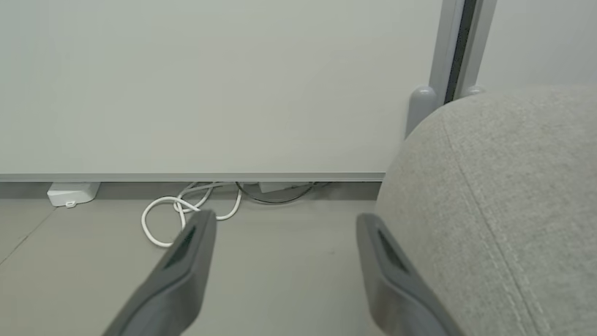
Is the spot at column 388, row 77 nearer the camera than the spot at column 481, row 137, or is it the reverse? spot at column 481, row 137
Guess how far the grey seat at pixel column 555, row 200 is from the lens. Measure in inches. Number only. 6.5
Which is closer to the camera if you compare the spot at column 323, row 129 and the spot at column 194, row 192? spot at column 323, row 129
